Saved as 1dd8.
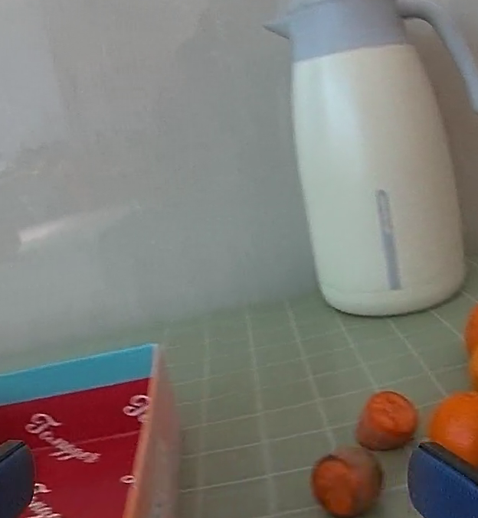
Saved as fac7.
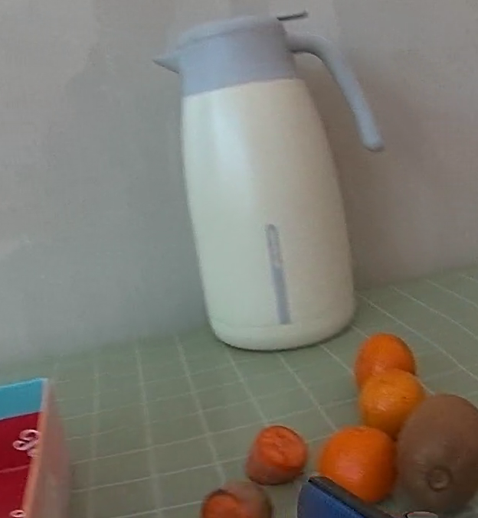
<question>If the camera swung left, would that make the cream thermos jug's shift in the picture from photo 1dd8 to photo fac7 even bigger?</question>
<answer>no</answer>
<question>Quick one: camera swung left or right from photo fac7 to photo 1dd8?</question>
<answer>left</answer>
